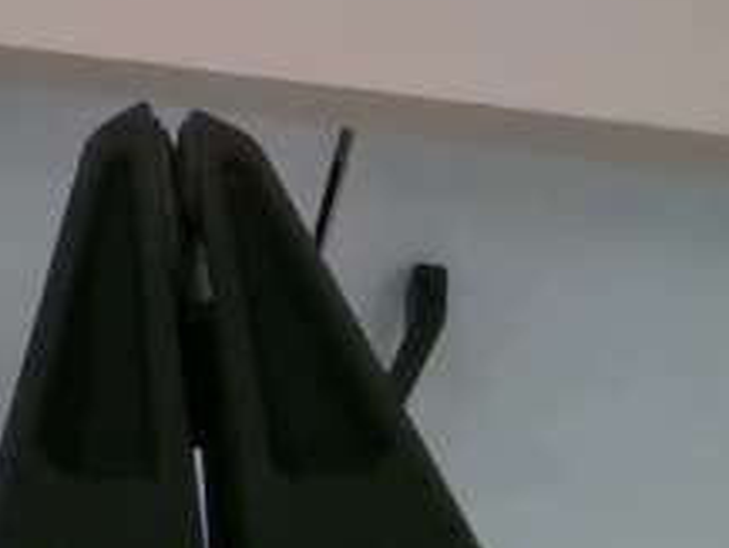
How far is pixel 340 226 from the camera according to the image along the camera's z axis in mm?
359

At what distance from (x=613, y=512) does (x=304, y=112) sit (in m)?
0.266

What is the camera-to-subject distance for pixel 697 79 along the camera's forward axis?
344 mm

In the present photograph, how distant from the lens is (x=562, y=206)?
1.119ft

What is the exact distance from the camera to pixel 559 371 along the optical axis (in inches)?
16.38

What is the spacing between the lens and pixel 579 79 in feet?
1.097

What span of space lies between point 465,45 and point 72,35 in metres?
0.114

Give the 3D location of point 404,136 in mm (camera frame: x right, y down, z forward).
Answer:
(10, -39, 324)

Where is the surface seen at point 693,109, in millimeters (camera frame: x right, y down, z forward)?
(89, -47, 335)

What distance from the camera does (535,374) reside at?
420 millimetres

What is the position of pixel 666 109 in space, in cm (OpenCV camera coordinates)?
(8.1, -4.7, 33.4)

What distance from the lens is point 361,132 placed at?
324 mm

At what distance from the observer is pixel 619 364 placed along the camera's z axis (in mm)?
410

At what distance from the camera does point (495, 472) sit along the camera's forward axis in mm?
488
